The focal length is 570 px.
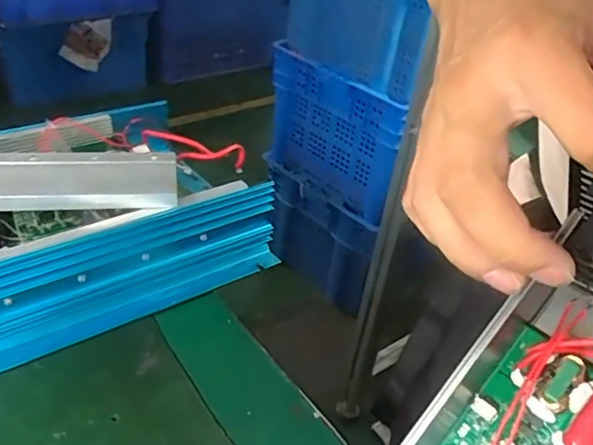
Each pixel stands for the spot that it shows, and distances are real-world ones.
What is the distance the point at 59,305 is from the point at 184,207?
0.356ft

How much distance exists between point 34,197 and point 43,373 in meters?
0.117

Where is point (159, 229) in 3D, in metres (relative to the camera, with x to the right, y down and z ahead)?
(-0.098, 0.005, 0.406)

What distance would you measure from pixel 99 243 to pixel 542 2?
0.975 ft

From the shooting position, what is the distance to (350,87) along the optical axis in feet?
4.033

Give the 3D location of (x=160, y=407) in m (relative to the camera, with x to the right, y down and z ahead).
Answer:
(-0.085, 0.116, 0.355)

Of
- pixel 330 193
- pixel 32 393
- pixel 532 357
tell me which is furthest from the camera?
pixel 330 193

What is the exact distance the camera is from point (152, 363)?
38.1cm

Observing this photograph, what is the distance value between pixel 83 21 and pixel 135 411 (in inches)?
83.02

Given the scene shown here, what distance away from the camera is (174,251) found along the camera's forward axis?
424 millimetres

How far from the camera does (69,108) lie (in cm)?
231.3

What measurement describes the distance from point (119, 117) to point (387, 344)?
0.897 m

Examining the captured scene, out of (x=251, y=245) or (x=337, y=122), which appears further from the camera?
(x=337, y=122)

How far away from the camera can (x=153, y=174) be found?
42.4 cm

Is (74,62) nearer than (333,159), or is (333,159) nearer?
(333,159)

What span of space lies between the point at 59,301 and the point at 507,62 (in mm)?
316

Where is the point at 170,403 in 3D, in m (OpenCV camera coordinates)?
(-0.079, 0.114, 0.358)

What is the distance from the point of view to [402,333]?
50.44 inches

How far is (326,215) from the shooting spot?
1.416 meters

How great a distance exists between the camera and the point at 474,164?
195mm

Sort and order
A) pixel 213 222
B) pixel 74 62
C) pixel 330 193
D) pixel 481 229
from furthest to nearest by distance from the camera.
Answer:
pixel 74 62 → pixel 330 193 → pixel 213 222 → pixel 481 229

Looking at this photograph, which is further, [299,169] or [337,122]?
[299,169]

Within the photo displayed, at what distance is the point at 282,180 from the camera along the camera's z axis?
150.6 centimetres
